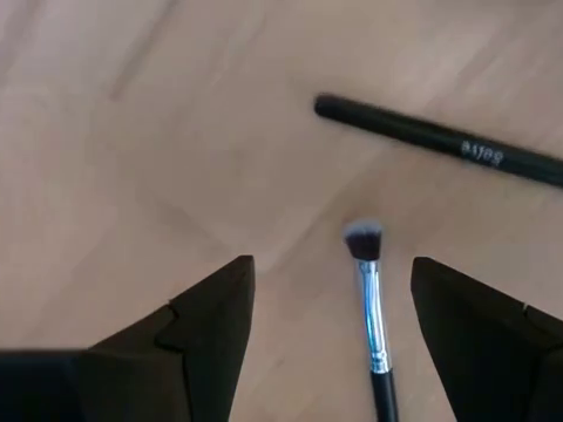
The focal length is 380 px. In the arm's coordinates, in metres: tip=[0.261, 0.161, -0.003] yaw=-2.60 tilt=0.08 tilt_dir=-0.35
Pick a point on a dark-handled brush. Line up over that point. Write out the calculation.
Dark-handled brush: at (363, 235)
Where the gripper would land: (337, 254)
Error right in the image ≈ 0.008 m
Error up in the image ≈ 0.007 m
Image right, in the arm's axes = (cos(yaw), sin(yaw)) = (cos(-2.60), sin(-2.60)) = (-0.857, -0.516)
Image up, in the arm's axes = (-sin(yaw), cos(yaw)) = (0.516, -0.857)
Move = error right * image right + error up * image up = 0.008 * (-0.857, -0.516) + 0.007 * (0.516, -0.857) = (-0.003, -0.010) m
Target = tip + move = (0.261, 0.161) + (-0.003, -0.010) = (0.258, 0.151) m
Length of the move = sqrt((-0.003)^2 + (-0.010)^2) = 0.010 m
Lined up before moving (within 0.02 m)? 0.010 < 0.02, so yes
